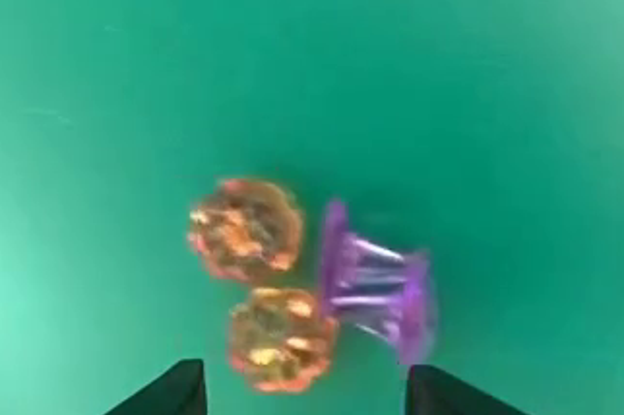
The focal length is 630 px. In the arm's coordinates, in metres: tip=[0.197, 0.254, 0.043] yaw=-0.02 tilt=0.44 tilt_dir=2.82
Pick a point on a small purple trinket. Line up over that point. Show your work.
Small purple trinket: at (374, 282)
Spot straight below the gripper: (339, 359)
Offset right in the image ≈ 0.007 m
Offset up in the image ≈ 0.016 m
Image right, in the arm's axes = (cos(yaw), sin(yaw)) = (cos(-0.02), sin(-0.02)) = (1.000, -0.020)
Image up, in the arm's axes = (-sin(yaw), cos(yaw)) = (0.020, 1.000)
Move = offset right × image right + offset up × image up = 0.007 × (1.000, -0.020) + 0.016 × (0.020, 1.000) = (0.007, 0.016) m
Target = tip + move = (0.197, 0.254) + (0.007, 0.016) = (0.204, 0.270) m
Distance to move = √(0.007² + 0.016²) = 0.017 m
Lined up to begin with (within 0.02 m)? 0.017 < 0.02, so yes
